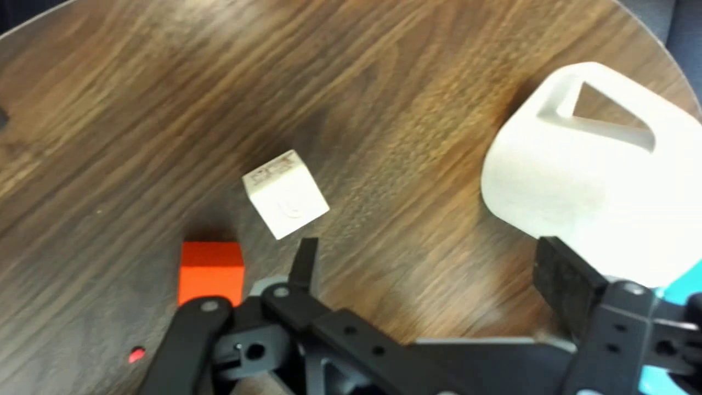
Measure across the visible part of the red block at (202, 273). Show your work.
Real span ≈ 3.0 cm
Edges: (179, 273), (244, 273)
Apparent span = 244 - 179 = 65 px
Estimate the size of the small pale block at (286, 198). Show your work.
Real span ≈ 3.8 cm
Edges: (266, 163), (302, 226)
Apparent span = sqrt((302 - 266)^2 + (226 - 163)^2) = 73 px
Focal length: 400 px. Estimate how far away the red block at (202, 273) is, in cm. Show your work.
Distance = focal length * real span / apparent span = 400 * 3.0 / 65 = 18.5 cm
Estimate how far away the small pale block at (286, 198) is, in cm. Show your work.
Distance = focal length * real span / apparent span = 400 * 3.8 / 73 = 20.8 cm
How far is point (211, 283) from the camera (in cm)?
19.6
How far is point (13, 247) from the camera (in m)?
0.188
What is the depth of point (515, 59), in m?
0.246
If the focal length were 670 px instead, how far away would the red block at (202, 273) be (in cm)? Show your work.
Distance = focal length * real span / apparent span = 670 * 3.0 / 65 = 30.9 cm
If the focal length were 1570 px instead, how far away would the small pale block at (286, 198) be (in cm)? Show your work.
Distance = focal length * real span / apparent span = 1570 * 3.8 / 73 = 81.7 cm
